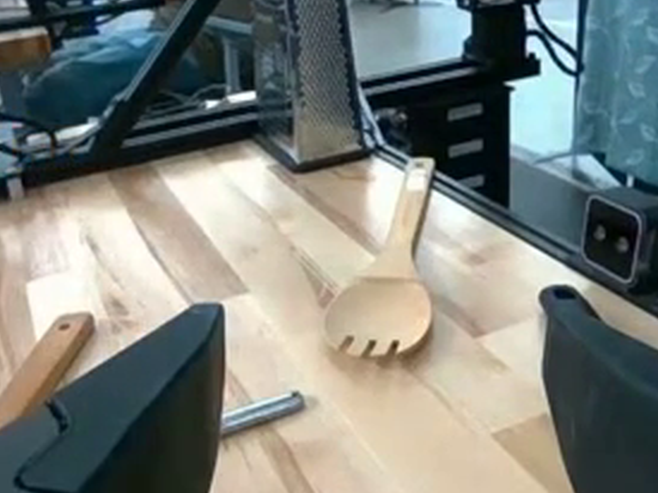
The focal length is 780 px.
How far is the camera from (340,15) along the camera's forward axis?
677mm

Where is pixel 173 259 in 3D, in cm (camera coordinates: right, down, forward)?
(-11.2, 0.9, 55.8)

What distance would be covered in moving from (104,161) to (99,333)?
318 millimetres

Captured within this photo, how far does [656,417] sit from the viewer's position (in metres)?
0.079

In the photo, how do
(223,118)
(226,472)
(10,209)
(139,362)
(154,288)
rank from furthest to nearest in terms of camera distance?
1. (223,118)
2. (10,209)
3. (154,288)
4. (226,472)
5. (139,362)

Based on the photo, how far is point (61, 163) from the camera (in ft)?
2.405

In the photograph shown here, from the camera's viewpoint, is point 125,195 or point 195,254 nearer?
point 195,254

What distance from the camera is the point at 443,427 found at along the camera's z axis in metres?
0.367

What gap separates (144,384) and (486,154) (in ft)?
2.760

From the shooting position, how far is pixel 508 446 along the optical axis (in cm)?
35.2

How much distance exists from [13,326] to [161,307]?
0.095 metres

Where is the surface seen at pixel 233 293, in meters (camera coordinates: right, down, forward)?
(-0.062, 0.030, 0.505)

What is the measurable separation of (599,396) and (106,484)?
2.24 inches

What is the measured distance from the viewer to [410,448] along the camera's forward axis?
35.5 centimetres

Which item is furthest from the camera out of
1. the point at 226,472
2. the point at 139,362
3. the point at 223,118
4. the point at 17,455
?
the point at 223,118

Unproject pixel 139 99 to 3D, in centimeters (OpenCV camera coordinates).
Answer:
(-17.9, -13.9, 72.8)

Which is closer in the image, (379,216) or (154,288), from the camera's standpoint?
(154,288)

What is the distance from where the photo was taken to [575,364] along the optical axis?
98 millimetres

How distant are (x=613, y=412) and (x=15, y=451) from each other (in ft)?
0.206

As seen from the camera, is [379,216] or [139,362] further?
[379,216]

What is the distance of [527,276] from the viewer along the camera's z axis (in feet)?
1.618

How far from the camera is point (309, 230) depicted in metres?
0.585

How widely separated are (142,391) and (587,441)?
2.09 inches
